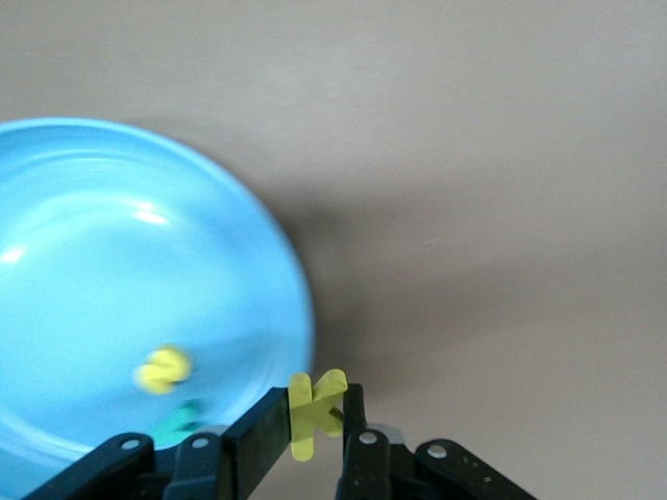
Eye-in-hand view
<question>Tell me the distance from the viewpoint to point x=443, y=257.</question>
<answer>I'd say 8.7 inches.</answer>
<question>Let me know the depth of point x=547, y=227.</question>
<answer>About 8.8 inches from the camera.</answer>
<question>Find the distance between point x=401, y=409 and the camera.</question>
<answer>The depth is 9.4 inches.</answer>
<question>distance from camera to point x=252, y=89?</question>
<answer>I'd say 7.6 inches.</answer>
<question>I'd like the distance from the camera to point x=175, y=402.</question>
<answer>Approximately 8.4 inches.</answer>
